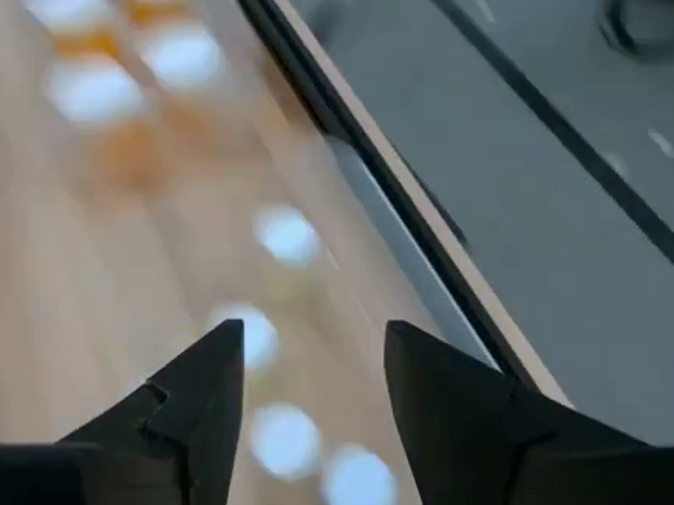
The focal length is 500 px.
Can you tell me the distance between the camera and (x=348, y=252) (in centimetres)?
31.5

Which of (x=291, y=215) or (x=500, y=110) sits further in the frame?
(x=500, y=110)

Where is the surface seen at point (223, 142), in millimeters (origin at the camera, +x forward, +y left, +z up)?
(346, 81, 78)

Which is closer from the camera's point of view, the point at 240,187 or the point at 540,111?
the point at 240,187

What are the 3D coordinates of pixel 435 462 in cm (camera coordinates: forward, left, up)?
(8.4, -1.6, -3.4)

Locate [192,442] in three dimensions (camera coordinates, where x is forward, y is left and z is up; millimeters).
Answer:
(59, 18, -23)

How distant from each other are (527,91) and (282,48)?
134.3 cm

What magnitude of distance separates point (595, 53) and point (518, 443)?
6.186 ft

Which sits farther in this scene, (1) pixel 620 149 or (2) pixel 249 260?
(1) pixel 620 149

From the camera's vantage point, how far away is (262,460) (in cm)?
25.1

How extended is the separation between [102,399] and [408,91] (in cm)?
140.1

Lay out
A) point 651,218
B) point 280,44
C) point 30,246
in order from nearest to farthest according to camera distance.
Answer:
point 30,246 → point 280,44 → point 651,218

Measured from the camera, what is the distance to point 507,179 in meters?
1.38

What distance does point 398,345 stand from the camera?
98 mm

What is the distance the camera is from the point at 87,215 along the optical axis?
1.006 ft

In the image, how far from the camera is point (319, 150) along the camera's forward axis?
0.35m

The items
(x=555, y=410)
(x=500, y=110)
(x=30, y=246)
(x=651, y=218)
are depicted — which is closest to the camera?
(x=555, y=410)

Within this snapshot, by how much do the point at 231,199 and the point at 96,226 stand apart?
0.290 feet

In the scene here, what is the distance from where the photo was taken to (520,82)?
5.124ft

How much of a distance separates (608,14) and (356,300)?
1.88 metres

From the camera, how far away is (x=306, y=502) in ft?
0.81

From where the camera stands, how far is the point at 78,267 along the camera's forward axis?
0.29 m

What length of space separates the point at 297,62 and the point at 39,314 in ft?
0.82
